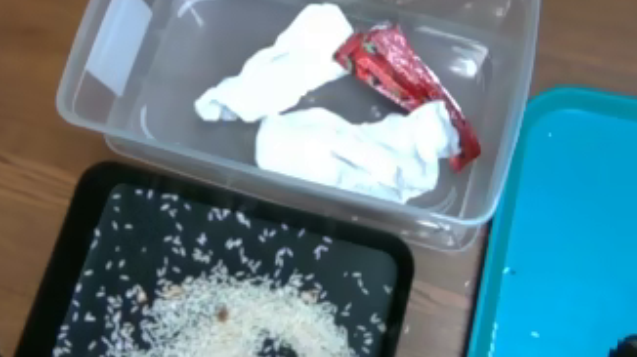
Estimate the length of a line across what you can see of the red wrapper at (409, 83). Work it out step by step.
Physical size ~ 13.2 cm
Endpoints: (355, 34), (479, 147)
Size in the image = sqrt((479 - 355)**2 + (147 - 34)**2) = 168 px
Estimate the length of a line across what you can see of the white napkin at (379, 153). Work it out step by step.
Physical size ~ 15.6 cm
Endpoints: (256, 160), (457, 150)
Size in the image = sqrt((457 - 256)**2 + (160 - 150)**2) = 201 px
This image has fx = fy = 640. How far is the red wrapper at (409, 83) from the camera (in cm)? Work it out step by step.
Depth = focal length * physical size / size in the image = 640 * 13.2 / 168 = 50.3 cm
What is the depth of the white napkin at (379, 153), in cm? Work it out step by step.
Depth = focal length * physical size / size in the image = 640 * 15.6 / 201 = 49.7 cm
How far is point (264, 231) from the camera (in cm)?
51.2
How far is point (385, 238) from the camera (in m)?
0.491
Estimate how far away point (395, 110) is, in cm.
52.5
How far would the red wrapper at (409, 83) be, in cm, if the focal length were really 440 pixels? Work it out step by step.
Depth = focal length * physical size / size in the image = 440 * 13.2 / 168 = 34.6 cm
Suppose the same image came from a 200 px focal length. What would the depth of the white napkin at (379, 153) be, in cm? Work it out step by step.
Depth = focal length * physical size / size in the image = 200 * 15.6 / 201 = 15.5 cm
